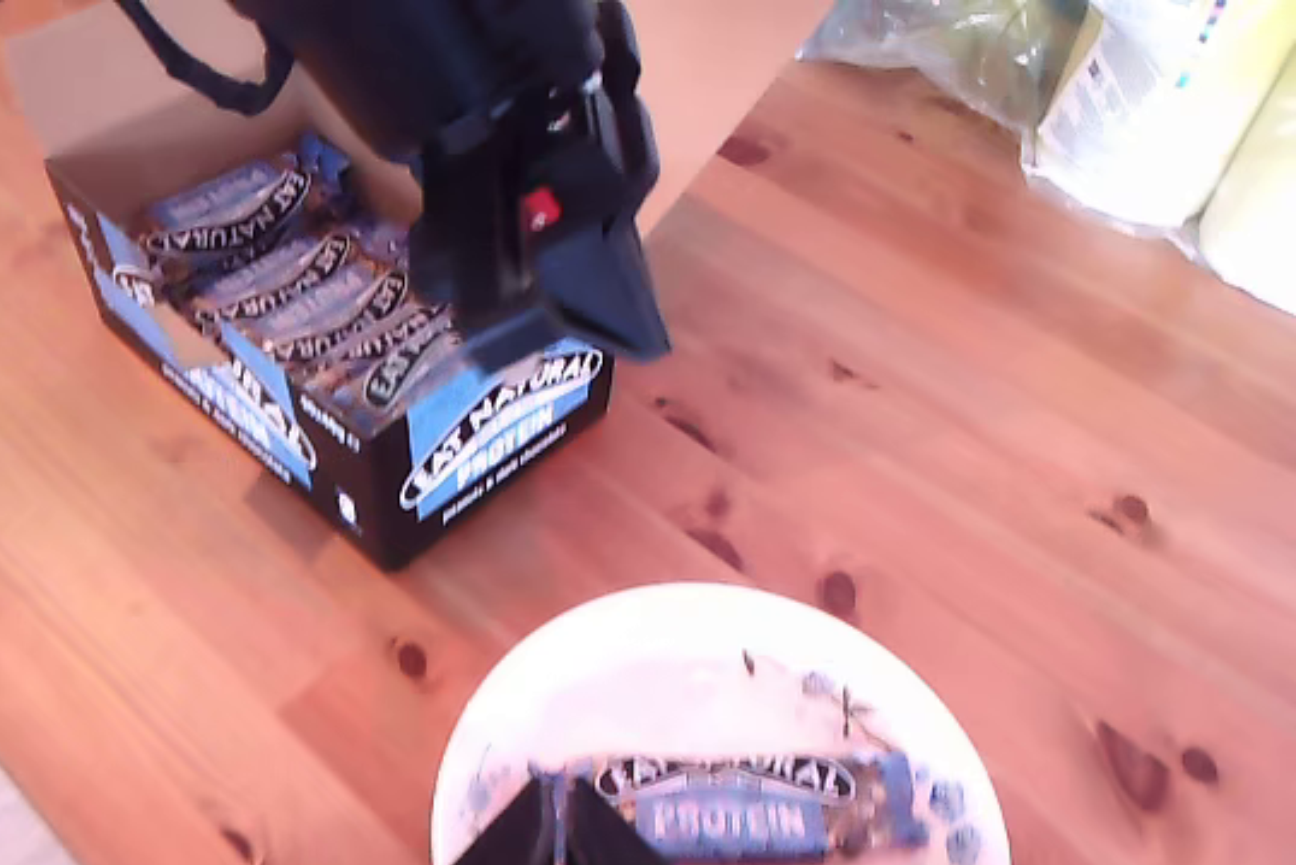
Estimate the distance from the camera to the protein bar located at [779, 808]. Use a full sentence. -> From where the picture was taken, the protein bar located at [779, 808] is about 381 mm away.
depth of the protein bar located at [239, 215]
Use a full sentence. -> The distance between the camera and the protein bar located at [239, 215] comes out to 547 mm.
